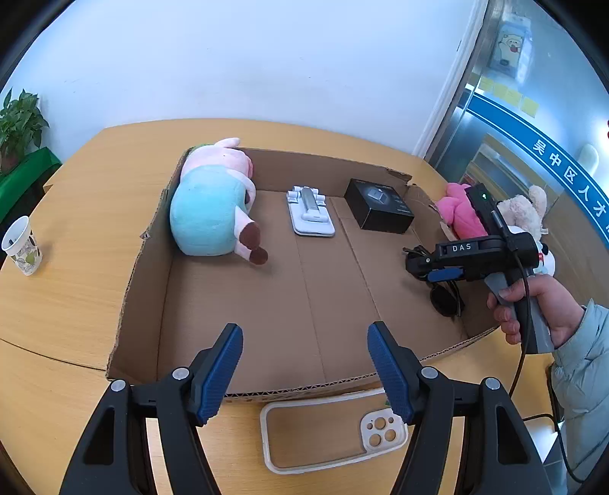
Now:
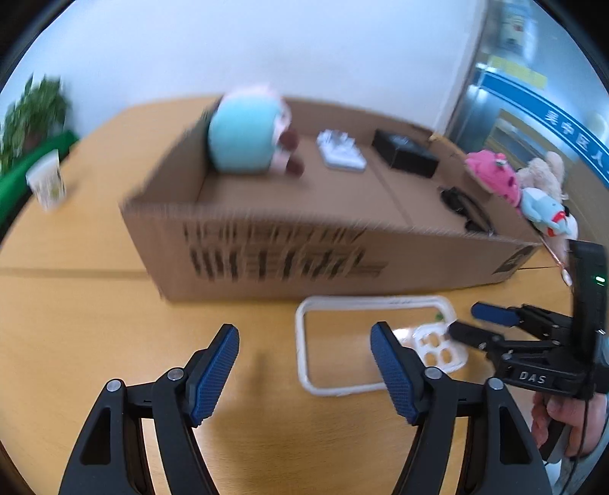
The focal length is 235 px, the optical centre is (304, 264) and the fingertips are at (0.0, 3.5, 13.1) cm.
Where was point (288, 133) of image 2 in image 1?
[250, 225]
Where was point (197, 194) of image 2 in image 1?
[164, 285]
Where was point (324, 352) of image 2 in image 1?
[285, 442]
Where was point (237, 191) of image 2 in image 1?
[202, 280]
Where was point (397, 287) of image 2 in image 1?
[350, 386]
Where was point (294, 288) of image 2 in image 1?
[257, 398]
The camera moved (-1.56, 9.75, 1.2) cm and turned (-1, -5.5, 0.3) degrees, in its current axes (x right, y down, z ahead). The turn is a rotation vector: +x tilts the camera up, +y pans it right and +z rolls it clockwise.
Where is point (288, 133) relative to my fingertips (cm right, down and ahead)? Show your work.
Same point in image 1: (250, 225)
Lens distortion: too large to triangulate
Estimated depth ≈ 21.4 cm
Right of the camera ≈ -1.7 cm
Down from the camera ≈ -13.4 cm
From the fingertips = (right, down, depth) - fingertips = (-1.7, -13.4, 21.4) - (0.0, 3.5, 13.1) = (-1.7, -16.9, 8.3) cm
Between the fingers? no
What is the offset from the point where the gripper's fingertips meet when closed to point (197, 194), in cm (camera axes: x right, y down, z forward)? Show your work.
Same point in image 1: (164, 285)
Lens distortion: too large to triangulate
Estimated depth ≈ 22.9 cm
Right of the camera ≈ -11.7 cm
Down from the camera ≈ -7.7 cm
From the fingertips = (right, down, depth) - fingertips = (-11.7, -7.7, 22.9) - (0.0, 3.5, 13.1) = (-11.7, -11.2, 9.8) cm
Between the fingers? no
